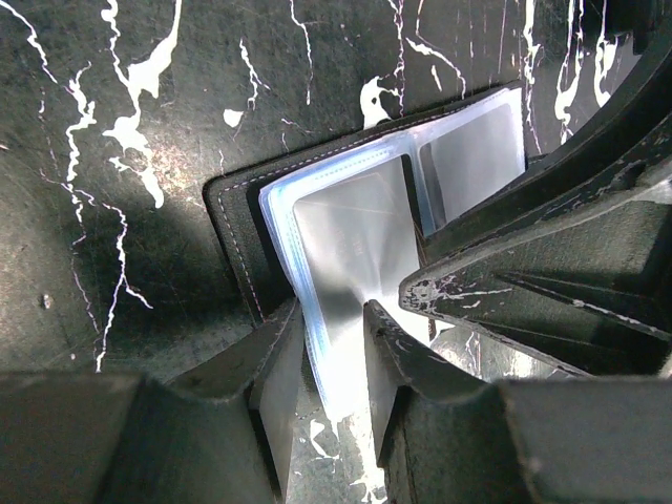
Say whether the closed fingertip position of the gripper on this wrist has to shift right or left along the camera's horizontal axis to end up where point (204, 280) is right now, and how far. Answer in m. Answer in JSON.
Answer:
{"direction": "left", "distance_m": 0.042}

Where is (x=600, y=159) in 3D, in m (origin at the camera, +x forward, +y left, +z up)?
(0.127, -0.082, 0.030)

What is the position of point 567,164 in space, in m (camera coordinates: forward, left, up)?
(0.133, -0.075, 0.030)

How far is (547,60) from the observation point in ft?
0.68

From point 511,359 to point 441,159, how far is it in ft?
0.48

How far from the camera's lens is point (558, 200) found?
0.384ft

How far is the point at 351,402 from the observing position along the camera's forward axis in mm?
175

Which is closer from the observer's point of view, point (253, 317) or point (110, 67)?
point (110, 67)

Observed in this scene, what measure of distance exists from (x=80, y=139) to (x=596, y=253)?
14.6cm

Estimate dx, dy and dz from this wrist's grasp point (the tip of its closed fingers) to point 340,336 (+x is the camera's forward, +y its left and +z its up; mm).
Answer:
(10, -3, -12)

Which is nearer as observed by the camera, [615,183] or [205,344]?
[615,183]

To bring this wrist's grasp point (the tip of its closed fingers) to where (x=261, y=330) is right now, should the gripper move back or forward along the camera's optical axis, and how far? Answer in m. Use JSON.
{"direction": "back", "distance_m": 0.039}

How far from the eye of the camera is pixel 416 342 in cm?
10.1

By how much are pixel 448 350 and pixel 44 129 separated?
190mm

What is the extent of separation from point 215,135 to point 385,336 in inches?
3.13

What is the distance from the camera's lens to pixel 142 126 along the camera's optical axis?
0.12m

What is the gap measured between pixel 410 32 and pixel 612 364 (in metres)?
0.14

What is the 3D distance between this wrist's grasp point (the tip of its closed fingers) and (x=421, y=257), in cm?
4.8

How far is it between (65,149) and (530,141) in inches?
8.09

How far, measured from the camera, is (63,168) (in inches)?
4.22

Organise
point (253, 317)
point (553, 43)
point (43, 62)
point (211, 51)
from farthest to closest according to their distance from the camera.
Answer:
point (553, 43), point (253, 317), point (211, 51), point (43, 62)

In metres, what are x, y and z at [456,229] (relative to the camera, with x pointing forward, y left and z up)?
(0.159, -0.046, 0.010)

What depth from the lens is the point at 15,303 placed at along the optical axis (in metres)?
0.11

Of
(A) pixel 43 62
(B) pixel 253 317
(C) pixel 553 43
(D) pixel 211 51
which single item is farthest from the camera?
(C) pixel 553 43

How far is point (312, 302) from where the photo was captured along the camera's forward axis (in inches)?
5.77

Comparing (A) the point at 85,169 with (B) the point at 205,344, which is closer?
(A) the point at 85,169

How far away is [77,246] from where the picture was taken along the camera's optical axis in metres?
0.11
